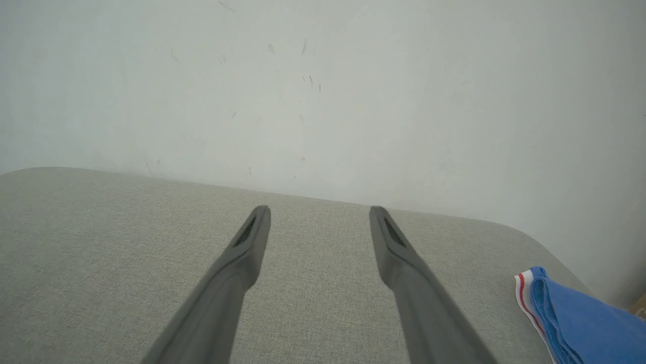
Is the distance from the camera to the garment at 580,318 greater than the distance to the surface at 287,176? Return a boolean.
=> False
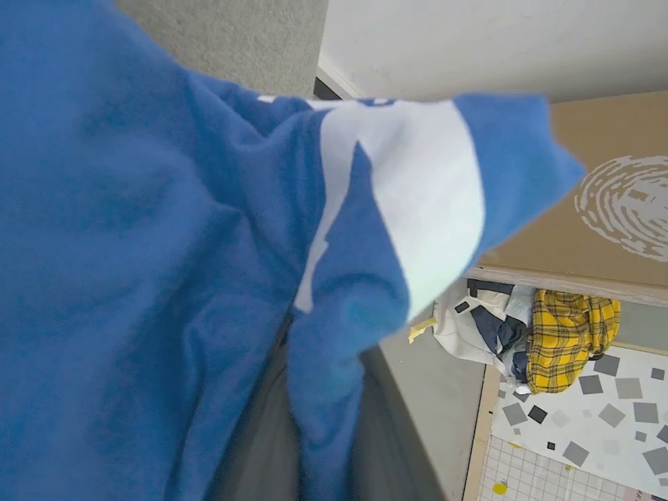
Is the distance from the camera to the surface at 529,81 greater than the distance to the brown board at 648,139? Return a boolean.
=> True
